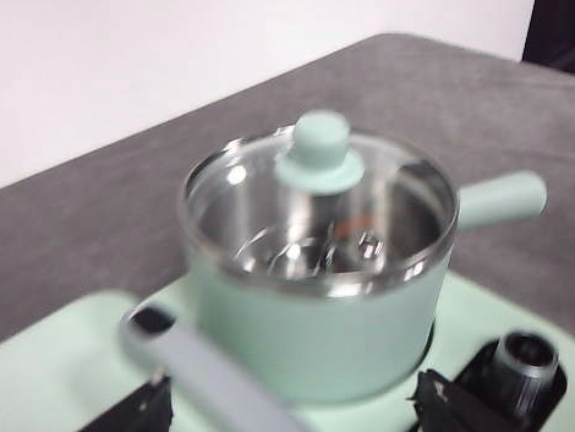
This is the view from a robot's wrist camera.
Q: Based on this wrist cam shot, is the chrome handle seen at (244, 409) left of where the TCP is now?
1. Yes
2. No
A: 1. Yes
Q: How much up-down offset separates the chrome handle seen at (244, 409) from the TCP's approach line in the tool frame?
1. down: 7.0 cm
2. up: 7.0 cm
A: 1. down: 7.0 cm
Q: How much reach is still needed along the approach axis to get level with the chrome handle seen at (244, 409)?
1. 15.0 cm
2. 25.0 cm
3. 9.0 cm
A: 3. 9.0 cm
